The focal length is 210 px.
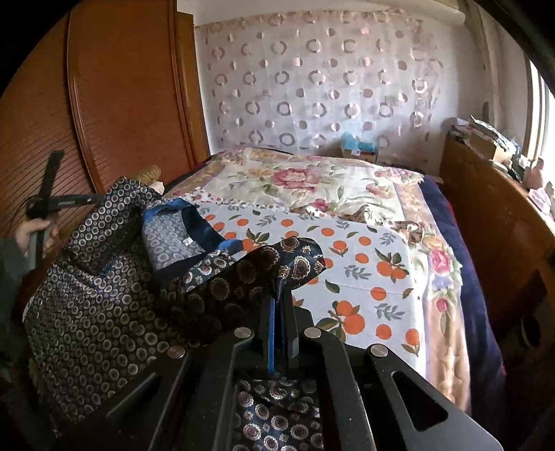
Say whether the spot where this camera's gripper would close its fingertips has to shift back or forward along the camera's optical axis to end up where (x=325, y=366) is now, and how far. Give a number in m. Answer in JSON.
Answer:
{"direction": "back", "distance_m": 0.068}

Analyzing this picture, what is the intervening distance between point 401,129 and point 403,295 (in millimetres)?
1852

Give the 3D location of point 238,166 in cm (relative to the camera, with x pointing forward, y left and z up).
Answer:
(119.8, 22.2, 41.3)

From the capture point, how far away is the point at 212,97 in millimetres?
1780

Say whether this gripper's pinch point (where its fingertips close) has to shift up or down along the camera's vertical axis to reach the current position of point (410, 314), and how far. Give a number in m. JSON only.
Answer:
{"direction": "down", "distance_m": 0.043}

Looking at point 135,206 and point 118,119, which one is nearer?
point 135,206

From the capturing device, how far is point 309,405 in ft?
0.445

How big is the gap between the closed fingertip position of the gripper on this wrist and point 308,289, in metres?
0.096

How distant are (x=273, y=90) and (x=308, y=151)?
66.7 centimetres

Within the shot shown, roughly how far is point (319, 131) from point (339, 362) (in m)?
1.995

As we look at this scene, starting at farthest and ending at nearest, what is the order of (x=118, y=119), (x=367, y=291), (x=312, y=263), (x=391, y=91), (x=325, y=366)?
(x=391, y=91) → (x=118, y=119) → (x=367, y=291) → (x=312, y=263) → (x=325, y=366)

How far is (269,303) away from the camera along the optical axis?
101 mm

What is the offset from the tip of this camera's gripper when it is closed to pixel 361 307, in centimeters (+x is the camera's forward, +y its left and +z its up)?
(6.8, -8.4, -3.3)

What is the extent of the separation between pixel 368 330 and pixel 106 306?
1.012ft

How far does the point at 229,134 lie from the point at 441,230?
2.029m

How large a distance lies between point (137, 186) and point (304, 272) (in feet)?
1.417

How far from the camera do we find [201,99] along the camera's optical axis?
1.804 m

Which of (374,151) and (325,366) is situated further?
(374,151)

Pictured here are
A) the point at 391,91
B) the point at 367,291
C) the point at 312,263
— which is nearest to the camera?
the point at 312,263

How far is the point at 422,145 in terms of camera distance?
1459 millimetres

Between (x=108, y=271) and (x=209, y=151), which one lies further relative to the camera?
(x=209, y=151)

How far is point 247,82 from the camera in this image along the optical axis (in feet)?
5.278

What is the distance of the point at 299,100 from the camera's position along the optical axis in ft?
5.308

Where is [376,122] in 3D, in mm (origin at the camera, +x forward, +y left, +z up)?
(1529, -862, 985)

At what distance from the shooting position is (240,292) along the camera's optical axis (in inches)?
5.54

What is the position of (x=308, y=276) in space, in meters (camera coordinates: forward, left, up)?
(0.137, -0.021, -0.025)

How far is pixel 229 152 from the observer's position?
4.351ft
